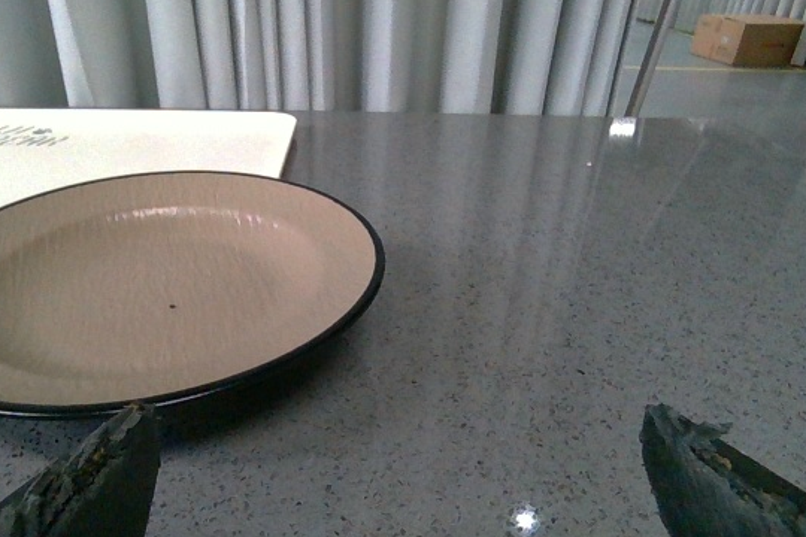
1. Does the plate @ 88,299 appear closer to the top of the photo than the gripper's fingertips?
yes
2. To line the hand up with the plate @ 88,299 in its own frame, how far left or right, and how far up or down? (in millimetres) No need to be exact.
135 mm left, 85 mm down
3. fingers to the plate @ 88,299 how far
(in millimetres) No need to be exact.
240 mm
